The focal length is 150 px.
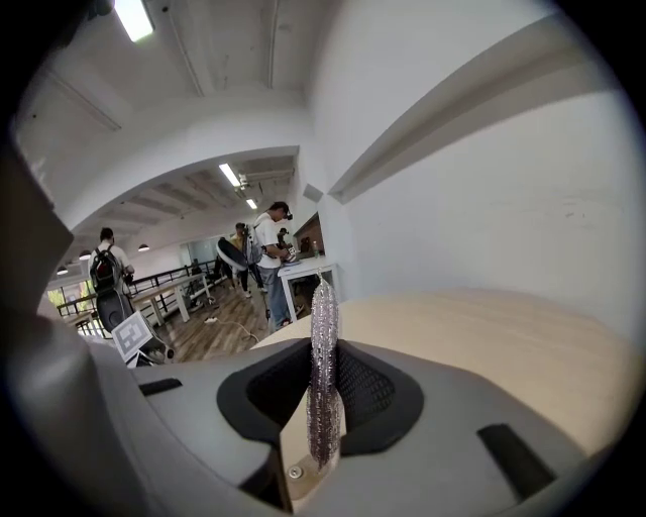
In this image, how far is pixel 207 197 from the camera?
4.162 metres

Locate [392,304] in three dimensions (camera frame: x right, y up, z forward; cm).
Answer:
(24.0, -16.3, 50.0)

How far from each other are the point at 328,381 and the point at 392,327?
359 mm

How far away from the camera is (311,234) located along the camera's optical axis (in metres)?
3.491

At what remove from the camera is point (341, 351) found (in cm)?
9.2

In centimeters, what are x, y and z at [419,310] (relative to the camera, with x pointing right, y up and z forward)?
(29.9, -16.4, 42.0)

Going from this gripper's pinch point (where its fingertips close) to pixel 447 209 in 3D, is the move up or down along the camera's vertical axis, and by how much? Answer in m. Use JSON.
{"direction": "up", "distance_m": 0.266}

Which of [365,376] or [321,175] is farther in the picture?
[321,175]

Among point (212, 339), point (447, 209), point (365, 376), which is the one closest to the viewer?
point (365, 376)

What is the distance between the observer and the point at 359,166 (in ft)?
3.286

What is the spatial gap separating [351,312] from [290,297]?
103.6 centimetres

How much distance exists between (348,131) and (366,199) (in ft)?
1.726

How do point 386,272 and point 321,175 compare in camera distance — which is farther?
point 321,175

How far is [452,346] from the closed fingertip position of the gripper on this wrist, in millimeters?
344

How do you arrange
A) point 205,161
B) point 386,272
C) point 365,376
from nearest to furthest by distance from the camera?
point 365,376, point 386,272, point 205,161

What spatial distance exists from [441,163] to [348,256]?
1190 mm

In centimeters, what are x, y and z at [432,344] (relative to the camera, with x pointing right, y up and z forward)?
(24.1, -19.3, 27.1)

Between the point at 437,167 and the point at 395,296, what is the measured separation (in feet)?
1.971

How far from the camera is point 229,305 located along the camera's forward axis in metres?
2.609

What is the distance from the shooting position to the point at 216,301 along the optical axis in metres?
2.892

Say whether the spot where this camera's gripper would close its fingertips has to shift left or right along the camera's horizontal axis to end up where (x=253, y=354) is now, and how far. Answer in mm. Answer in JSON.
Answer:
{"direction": "left", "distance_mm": 31}

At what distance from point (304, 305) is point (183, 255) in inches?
208.54

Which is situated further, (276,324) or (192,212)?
(192,212)

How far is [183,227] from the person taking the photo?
4.395 metres

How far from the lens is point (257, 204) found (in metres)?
5.020

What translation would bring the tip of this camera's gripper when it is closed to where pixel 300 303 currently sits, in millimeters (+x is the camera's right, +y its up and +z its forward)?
(-369, -658, 2227)

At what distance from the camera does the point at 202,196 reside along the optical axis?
158.25 inches
